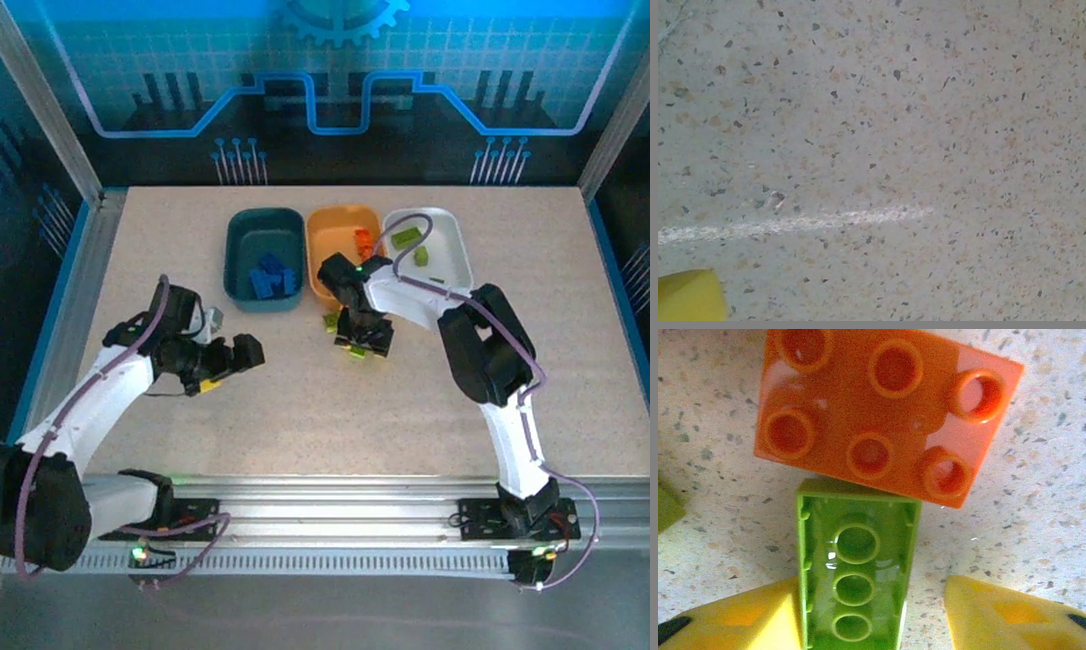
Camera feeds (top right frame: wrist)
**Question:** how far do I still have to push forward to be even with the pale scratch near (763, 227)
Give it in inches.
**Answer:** Looks like 2.6 inches.

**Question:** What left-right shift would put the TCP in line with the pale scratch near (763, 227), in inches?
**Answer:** It's 2.7 inches to the left.

